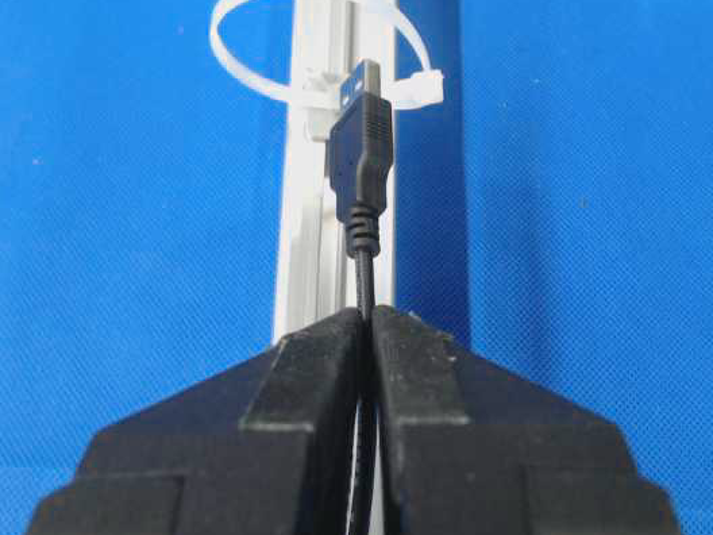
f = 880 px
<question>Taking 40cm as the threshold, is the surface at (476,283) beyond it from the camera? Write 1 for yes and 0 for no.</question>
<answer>0</answer>
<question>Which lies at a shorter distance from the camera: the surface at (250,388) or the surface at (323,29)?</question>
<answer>the surface at (250,388)</answer>
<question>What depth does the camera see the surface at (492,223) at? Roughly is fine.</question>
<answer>about 24cm</answer>
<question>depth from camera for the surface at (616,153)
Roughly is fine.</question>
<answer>about 25cm</answer>
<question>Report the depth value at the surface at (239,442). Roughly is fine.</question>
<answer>about 8cm</answer>
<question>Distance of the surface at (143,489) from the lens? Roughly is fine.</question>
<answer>about 8cm</answer>
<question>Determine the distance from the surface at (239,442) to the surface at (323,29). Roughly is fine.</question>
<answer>about 17cm</answer>
